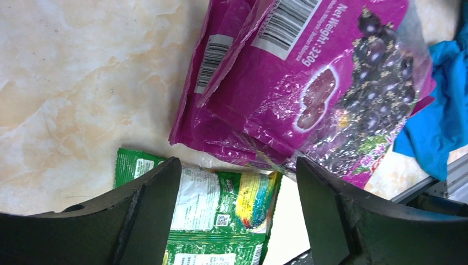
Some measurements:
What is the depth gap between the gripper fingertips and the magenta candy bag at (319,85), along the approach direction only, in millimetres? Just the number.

24

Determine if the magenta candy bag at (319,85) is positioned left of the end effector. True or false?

false

